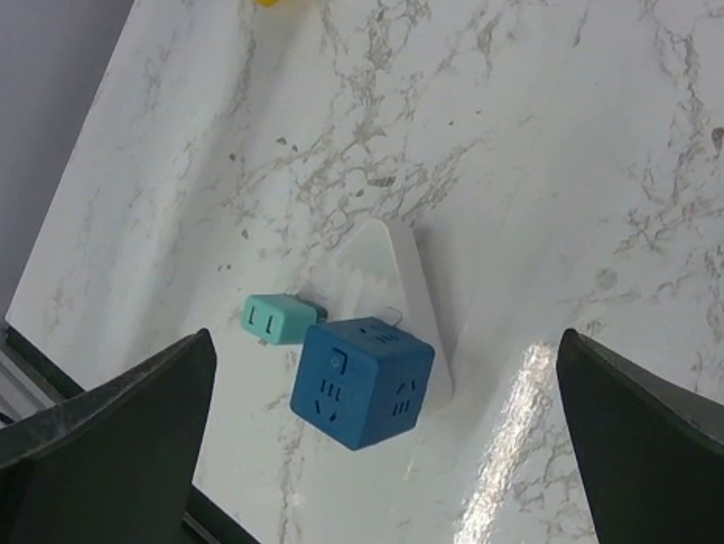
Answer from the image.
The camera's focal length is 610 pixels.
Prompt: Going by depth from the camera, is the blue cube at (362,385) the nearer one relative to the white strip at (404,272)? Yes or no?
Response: Yes.

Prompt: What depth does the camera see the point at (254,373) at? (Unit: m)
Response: 0.520 m.

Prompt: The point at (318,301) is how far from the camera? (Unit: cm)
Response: 44.7 cm.

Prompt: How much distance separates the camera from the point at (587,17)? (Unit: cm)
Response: 41.5 cm.

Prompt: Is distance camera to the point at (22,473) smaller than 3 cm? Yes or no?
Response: No.

